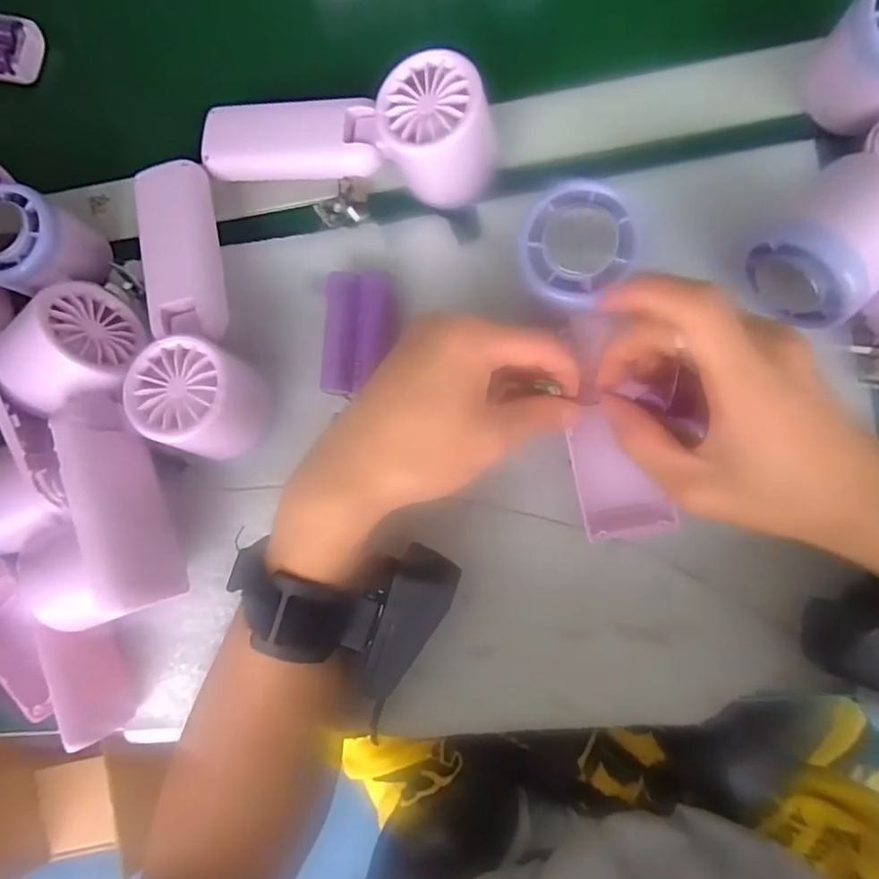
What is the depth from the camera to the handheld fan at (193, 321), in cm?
28.5
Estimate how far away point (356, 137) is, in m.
0.270
